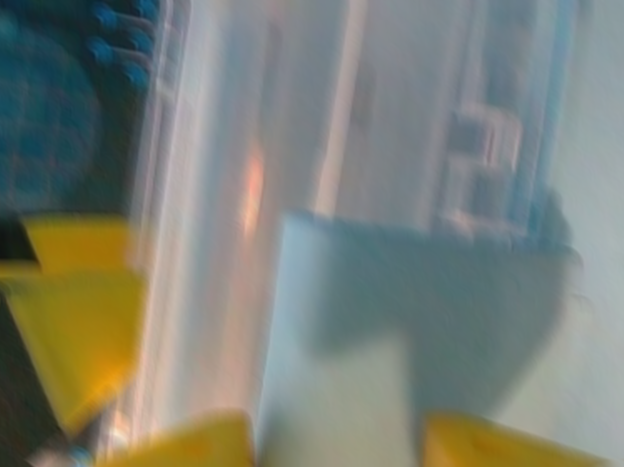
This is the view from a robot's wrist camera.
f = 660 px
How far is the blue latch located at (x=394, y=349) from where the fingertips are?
17 mm from the fingertips.
